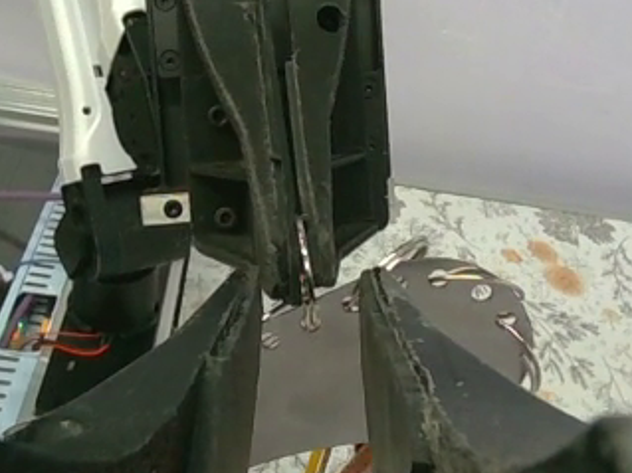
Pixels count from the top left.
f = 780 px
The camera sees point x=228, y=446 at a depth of 108 mm.
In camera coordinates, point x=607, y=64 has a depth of 804 mm.
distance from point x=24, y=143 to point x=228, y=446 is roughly 749 mm
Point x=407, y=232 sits 763 mm from the camera.
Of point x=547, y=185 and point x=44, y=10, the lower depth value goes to point x=44, y=10.
